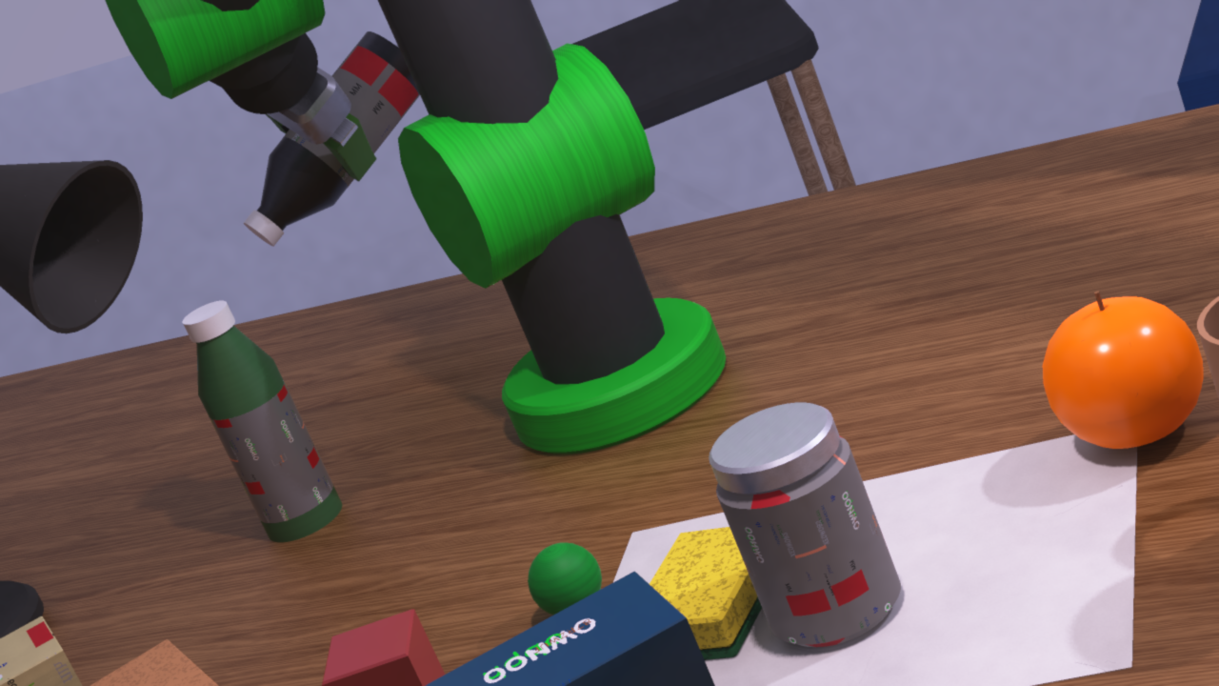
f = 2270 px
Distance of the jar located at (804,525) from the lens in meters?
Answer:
1.07 m
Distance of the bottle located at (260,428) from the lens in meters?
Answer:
1.43 m
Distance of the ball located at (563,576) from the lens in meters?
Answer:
1.20 m
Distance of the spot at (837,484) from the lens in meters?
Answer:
1.07 m
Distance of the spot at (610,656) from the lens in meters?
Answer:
1.03 m
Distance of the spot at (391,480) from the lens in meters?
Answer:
1.48 m
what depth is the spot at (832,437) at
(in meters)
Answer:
1.08 m
